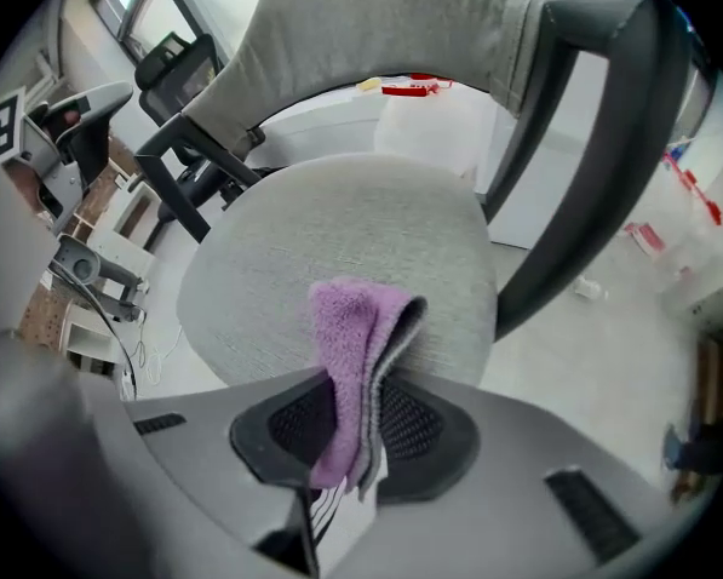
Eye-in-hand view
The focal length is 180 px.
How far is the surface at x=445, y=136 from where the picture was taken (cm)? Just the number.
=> 33.0
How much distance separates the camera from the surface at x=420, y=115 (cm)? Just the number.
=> 30.5
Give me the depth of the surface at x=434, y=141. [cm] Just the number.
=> 34.4
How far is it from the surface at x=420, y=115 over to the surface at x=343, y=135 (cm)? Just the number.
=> 59.8
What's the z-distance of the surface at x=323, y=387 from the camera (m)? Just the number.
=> 0.089
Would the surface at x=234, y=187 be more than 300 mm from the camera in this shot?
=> yes
